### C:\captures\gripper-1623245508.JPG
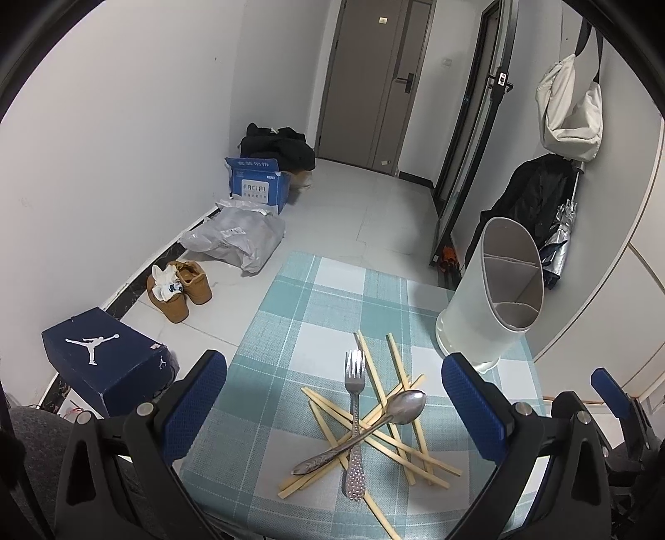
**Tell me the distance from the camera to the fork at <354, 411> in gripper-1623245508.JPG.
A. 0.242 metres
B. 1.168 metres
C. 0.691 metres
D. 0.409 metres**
A

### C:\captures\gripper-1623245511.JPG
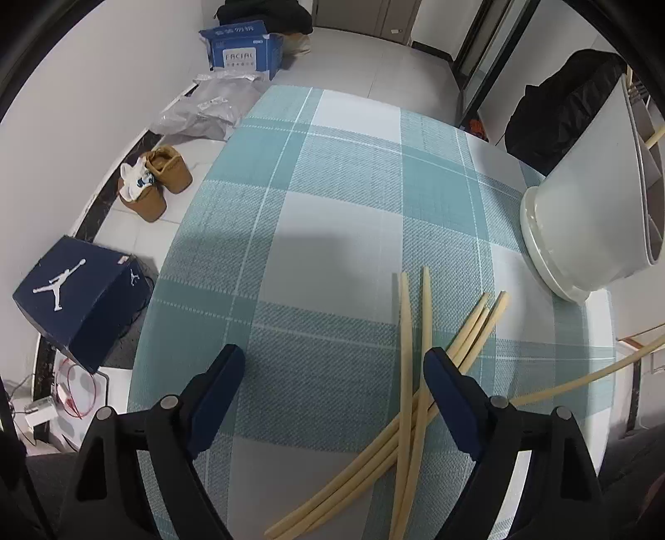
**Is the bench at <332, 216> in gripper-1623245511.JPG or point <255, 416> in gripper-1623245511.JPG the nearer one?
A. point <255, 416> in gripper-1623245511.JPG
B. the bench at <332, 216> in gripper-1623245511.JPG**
A

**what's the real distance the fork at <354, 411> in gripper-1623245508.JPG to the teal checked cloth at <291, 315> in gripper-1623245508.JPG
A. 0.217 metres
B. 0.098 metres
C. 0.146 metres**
C

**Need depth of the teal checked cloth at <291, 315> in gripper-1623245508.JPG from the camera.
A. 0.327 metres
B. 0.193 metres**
A

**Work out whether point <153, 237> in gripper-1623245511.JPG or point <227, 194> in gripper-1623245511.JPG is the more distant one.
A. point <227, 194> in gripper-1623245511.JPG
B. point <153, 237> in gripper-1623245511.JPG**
B

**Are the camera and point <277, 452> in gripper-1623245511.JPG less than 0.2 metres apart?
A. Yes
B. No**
A

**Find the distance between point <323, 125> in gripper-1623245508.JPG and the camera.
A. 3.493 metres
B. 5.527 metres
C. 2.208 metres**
C

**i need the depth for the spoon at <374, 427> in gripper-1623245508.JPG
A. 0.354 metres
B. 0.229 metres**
B

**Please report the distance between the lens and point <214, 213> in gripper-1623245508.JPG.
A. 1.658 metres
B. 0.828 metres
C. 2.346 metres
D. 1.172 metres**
D

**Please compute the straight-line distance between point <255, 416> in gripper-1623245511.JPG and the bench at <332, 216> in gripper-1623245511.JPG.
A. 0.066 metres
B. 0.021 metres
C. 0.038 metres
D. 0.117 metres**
D

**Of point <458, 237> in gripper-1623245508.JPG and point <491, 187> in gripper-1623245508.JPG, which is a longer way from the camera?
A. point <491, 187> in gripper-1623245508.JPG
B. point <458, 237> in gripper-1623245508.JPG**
B

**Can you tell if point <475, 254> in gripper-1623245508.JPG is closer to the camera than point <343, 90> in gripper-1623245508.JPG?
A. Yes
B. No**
A

